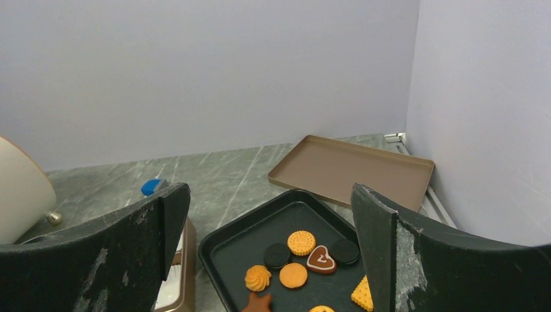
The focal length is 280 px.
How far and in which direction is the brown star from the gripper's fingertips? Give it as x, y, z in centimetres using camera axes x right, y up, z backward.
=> (-1.7, -19.2, -25.7)
